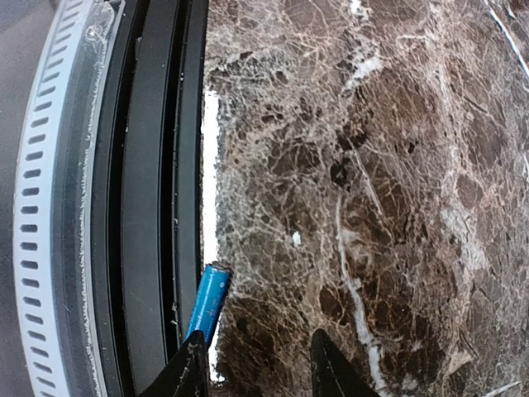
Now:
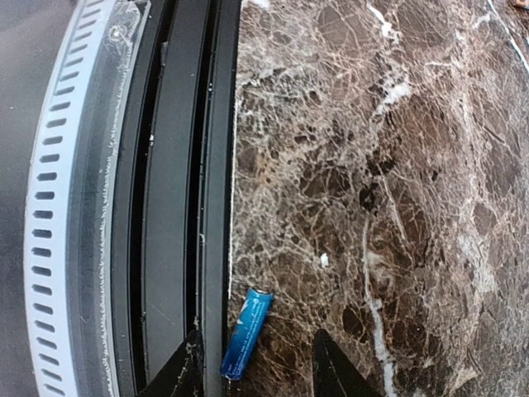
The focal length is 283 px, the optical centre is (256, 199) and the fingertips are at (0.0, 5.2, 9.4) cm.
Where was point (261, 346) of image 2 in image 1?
[237, 329]
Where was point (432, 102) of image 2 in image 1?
[406, 75]
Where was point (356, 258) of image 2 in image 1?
[330, 236]
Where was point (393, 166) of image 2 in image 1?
[366, 140]
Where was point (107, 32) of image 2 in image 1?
[84, 33]
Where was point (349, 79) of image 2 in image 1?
[316, 57]
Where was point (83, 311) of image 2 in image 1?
[68, 300]
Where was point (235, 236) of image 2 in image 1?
[205, 218]
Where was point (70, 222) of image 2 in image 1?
[53, 215]
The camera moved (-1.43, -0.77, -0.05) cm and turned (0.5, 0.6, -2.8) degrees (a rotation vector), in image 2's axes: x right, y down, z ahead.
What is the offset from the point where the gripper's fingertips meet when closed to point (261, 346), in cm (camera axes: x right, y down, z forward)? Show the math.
Match in image 1: (237, 329)
Lens distortion: large, but it has little effect on this depth
With the camera's turn undone = (237, 329) rotated by (-0.5, -0.6, 2.8) degrees = (228, 331)
Shift in x = 228 - 261 = -33 px
Pixels from centre = 228 - 256 = -28 px
Depth = (focal length · move right - pixels from centre · move ahead) / shift = (283 · (-1.43) - (-28) · (-0.05)) / (-33) = (-404.69 - 1.4) / (-33) = -406.09 / (-33) = 12.3 cm
Right of the camera ≈ 0.2 cm
Down from the camera ≈ 7.0 cm
Offset = (right, down, depth) - fingertips = (0.2, 7.0, 12.3) - (0.0, 5.2, 9.4) = (0.2, 1.8, 2.9) cm
Is that point where the fingertips would close? no
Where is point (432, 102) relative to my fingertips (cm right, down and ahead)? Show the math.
Match in image 1: (406, 75)
Lens distortion: too large to triangulate
Depth ≈ 12.2 cm
Right of the camera ≈ 9.1 cm
Down from the camera ≈ -5.0 cm
Offset = (right, down, depth) - fingertips = (9.1, -5.0, 12.2) - (0.0, 5.2, 9.4) = (9.1, -10.2, 2.8) cm
Is that point where the fingertips would close? no
